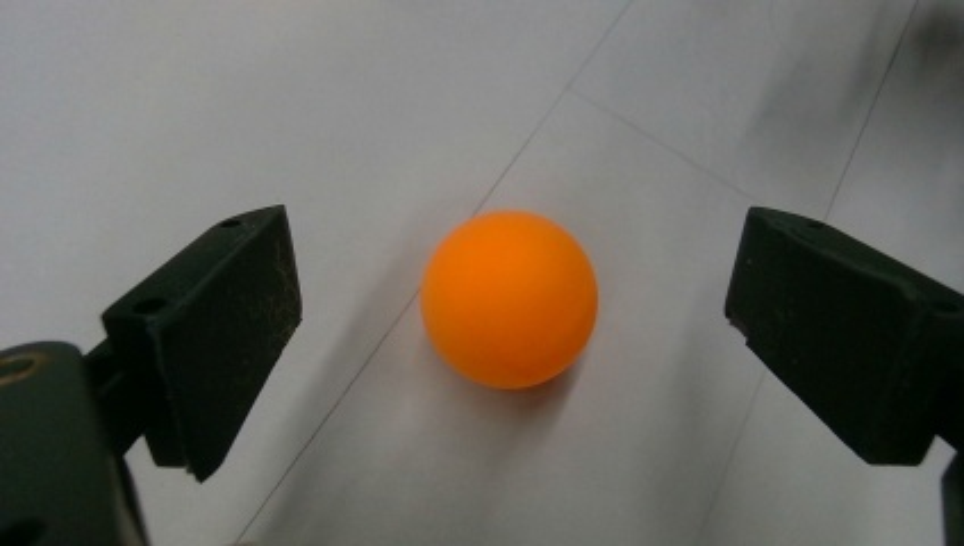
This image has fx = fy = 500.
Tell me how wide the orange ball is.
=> 1.5 inches
